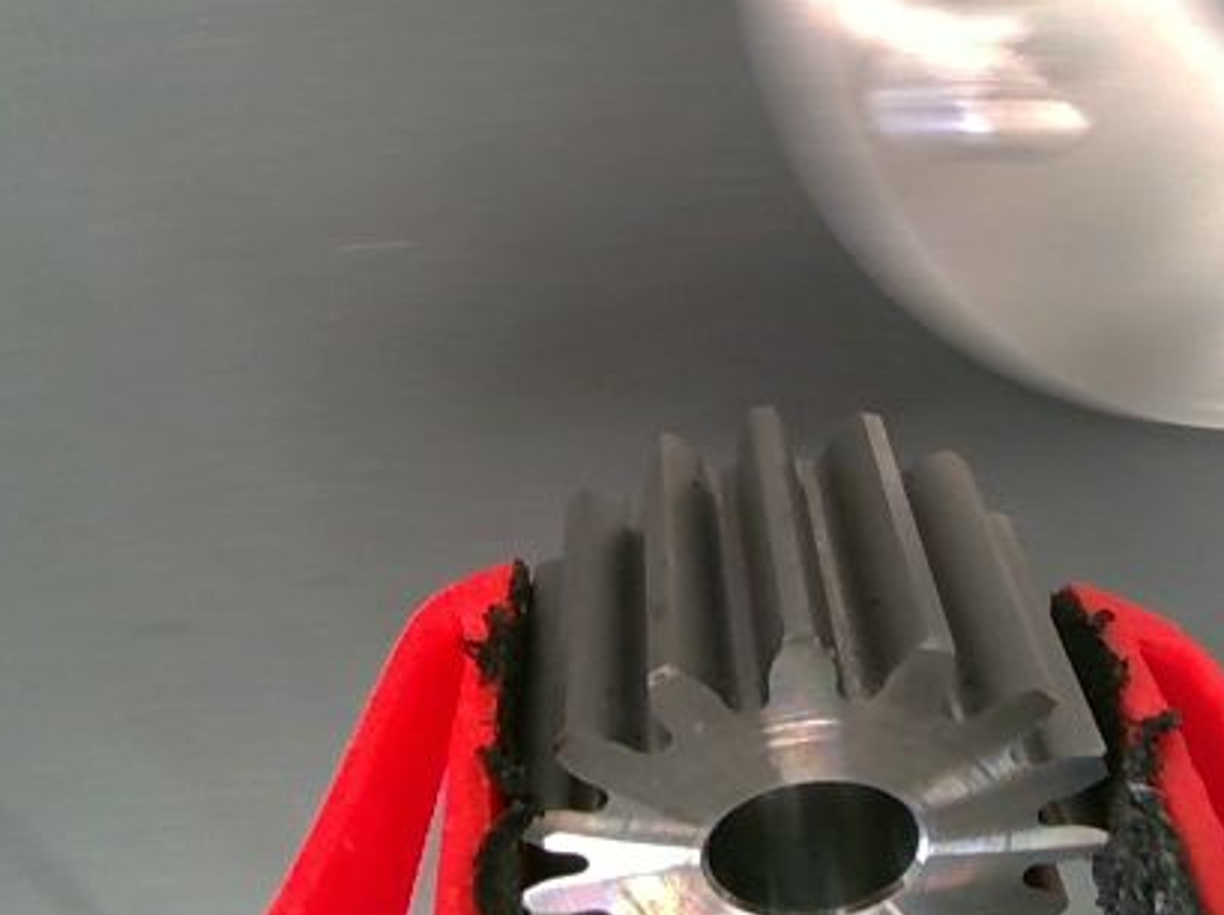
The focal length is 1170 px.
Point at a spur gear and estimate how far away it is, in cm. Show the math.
Location: (815, 737)
Opposite edges: (528, 713), (1087, 713)
Apparent size = 1087 - 528 = 559 px
Actual size ≈ 3.9 cm
Depth = focal length × actual size / apparent size = 1170 × 3.9 / 559 = 8.2 cm
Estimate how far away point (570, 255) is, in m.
0.143
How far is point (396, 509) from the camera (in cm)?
16.0
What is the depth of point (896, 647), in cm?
7.5
